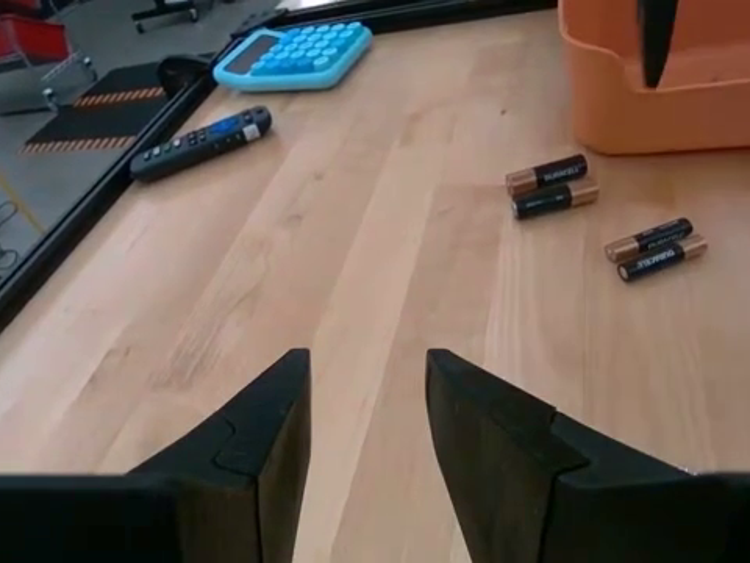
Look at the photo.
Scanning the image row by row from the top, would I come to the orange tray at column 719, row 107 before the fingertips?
yes
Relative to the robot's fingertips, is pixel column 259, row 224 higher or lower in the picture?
higher
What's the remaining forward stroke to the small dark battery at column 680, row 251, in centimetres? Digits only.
14.9
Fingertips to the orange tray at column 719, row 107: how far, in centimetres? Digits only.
29.6
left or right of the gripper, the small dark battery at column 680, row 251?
right
